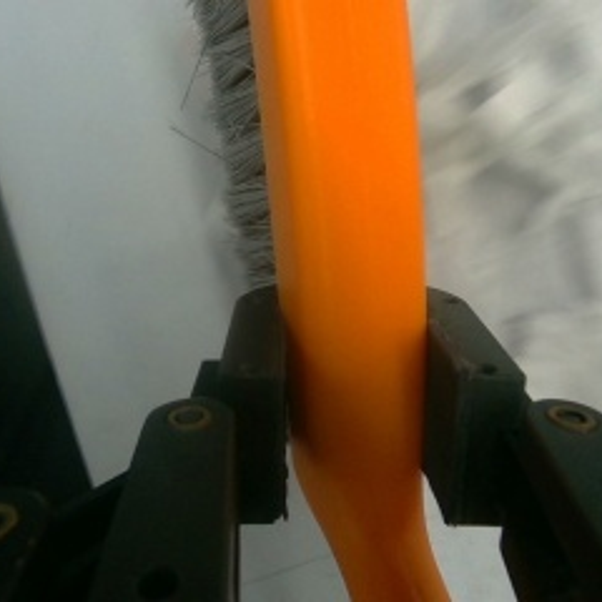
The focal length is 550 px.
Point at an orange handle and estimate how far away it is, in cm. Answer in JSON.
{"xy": [332, 63], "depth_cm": 7.8}
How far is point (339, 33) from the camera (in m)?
0.08
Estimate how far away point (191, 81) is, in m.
0.20
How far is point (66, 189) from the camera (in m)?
0.20
